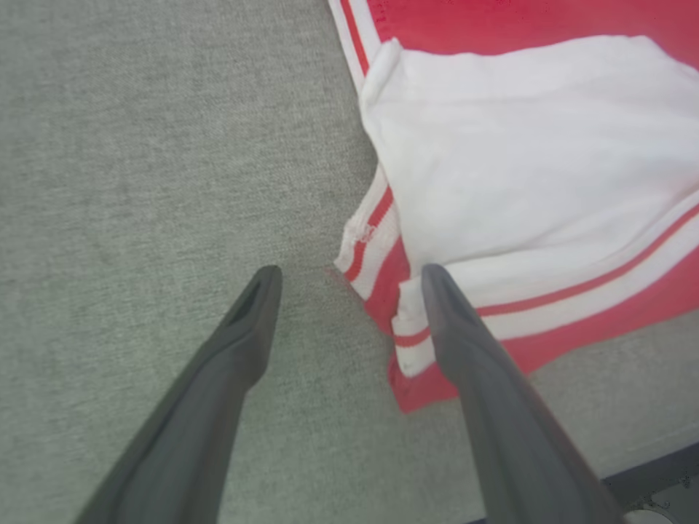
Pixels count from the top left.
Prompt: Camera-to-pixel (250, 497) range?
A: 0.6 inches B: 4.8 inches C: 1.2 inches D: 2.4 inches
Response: B: 4.8 inches

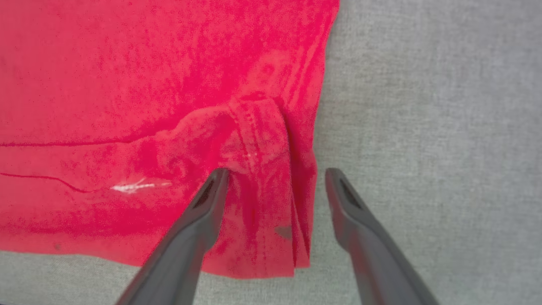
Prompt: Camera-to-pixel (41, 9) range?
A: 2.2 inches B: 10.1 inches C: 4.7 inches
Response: C: 4.7 inches

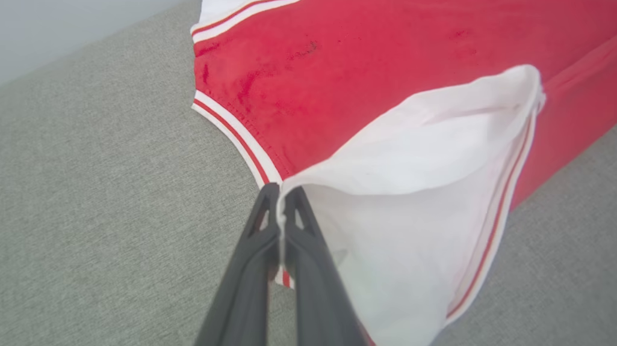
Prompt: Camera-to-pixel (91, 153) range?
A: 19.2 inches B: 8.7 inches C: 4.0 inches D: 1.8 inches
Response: B: 8.7 inches

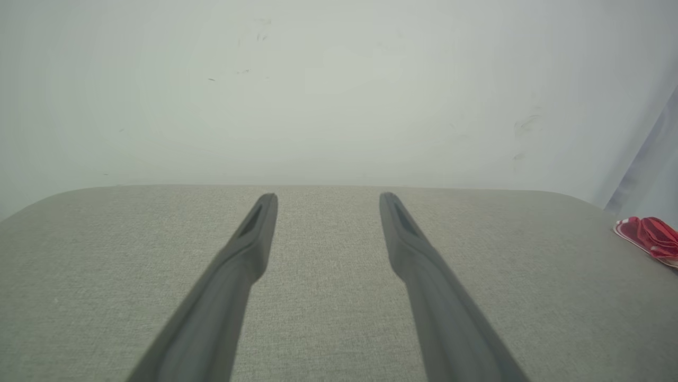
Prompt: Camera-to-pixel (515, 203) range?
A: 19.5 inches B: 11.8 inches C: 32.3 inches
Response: A: 19.5 inches

